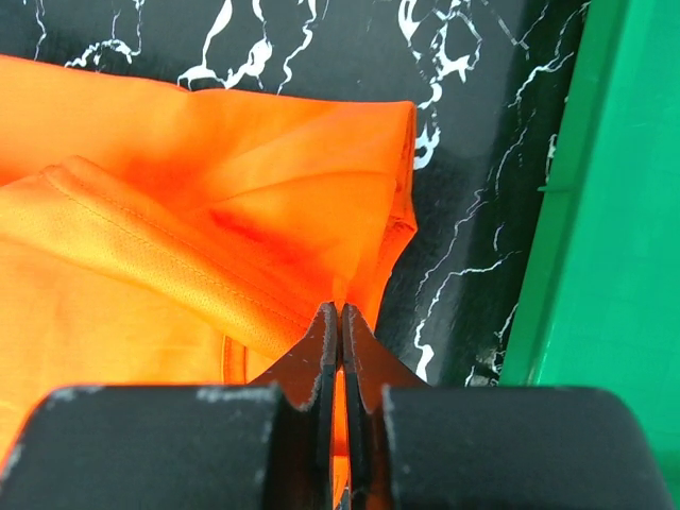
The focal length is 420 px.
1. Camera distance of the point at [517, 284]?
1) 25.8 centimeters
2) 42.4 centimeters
1
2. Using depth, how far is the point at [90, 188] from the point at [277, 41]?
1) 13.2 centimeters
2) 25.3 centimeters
1
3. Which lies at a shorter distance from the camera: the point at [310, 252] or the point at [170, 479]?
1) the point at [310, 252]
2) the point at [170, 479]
2
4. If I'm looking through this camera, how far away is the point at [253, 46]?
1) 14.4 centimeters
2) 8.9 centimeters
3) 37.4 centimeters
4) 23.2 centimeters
4
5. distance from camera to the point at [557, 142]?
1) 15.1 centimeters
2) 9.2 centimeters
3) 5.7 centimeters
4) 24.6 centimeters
4
